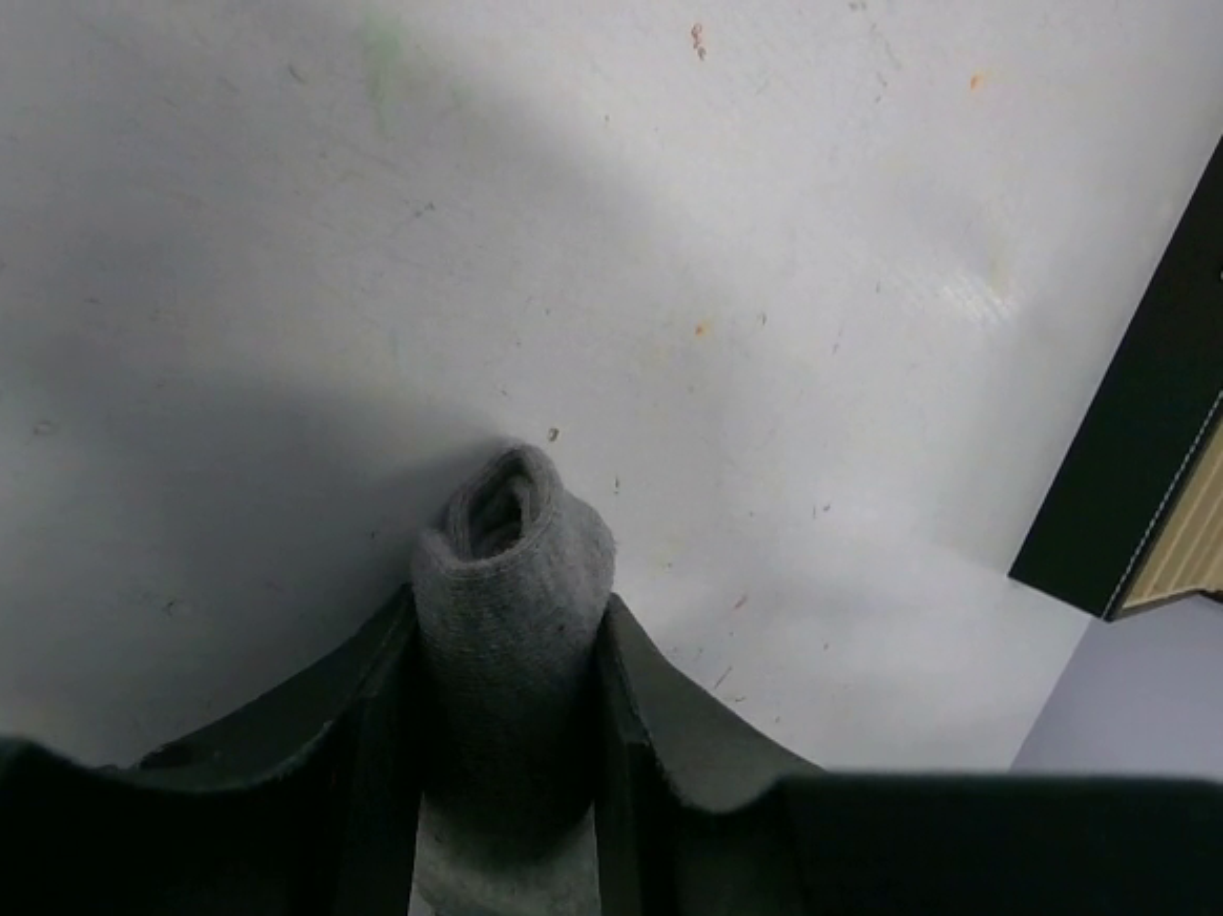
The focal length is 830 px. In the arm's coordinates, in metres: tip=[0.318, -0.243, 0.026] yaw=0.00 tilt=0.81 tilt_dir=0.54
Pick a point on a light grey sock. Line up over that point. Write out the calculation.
Light grey sock: at (511, 578)
Spot straight below the gripper: (459, 568)
Error right in the picture: about -0.011 m, after correcting for the viewing angle (in raw pixels, the point is right of the landing spot)
Error up in the picture: about 0.018 m
Picture right, in the arm's axes = (cos(yaw), sin(yaw)) = (cos(0.00), sin(0.00)) = (1.000, 0.000)
Picture up, in the arm's axes = (-sin(yaw), cos(yaw)) = (0.000, 1.000)
Move = error right * picture right + error up * picture up = -0.011 * (1.000, 0.000) + 0.018 * (0.000, 1.000) = (-0.011, 0.018) m
New position = tip + move = (0.318, -0.243) + (-0.011, 0.018) = (0.307, -0.225) m
Length of the move = sqrt((-0.011)^2 + 0.018^2) = 0.021 m
Lined up already (within 0.02 m)? 0.021 >= 0.02, so no
